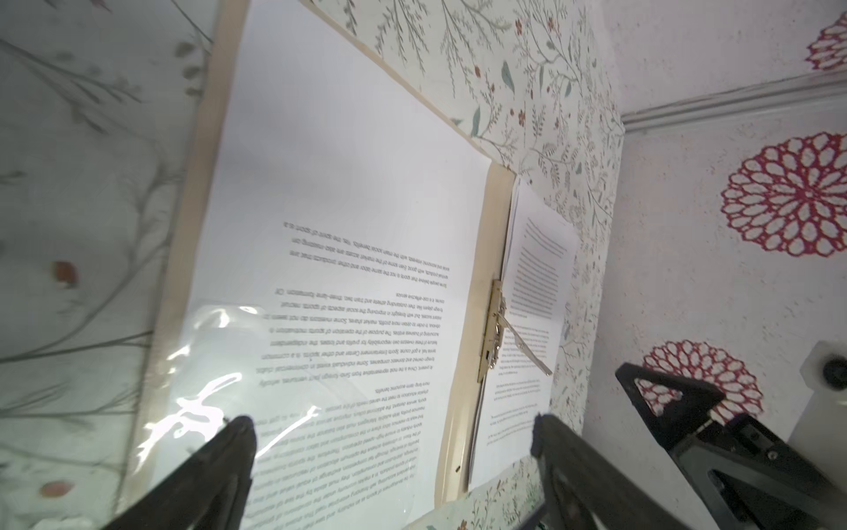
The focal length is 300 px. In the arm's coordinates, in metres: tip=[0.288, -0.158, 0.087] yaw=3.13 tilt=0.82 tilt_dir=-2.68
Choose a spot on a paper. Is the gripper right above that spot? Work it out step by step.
Paper: pixel (324, 319)
Going straight down, the gripper lands at: (282, 350)
Offset right in the image ≈ 0.026 m
Offset up in the image ≈ 0.010 m
Image right, in the arm's axes = (cos(yaw), sin(yaw)) = (cos(3.13), sin(3.13)) = (-1.000, 0.012)
Image up, in the arm's axes = (-sin(yaw), cos(yaw)) = (-0.012, -1.000)
Move = offset right · image right + offset up · image up = 0.026 · (-1.000, 0.012) + 0.010 · (-0.012, -1.000) = (-0.026, -0.010) m
Goal = tip + move = (0.288, -0.158) + (-0.026, -0.010) = (0.262, -0.168) m
Distance to move = √((-0.026)² + (-0.010)²) = 0.028 m
Lined up (within 0.02 m)? 0.028 ≥ 0.02, so no
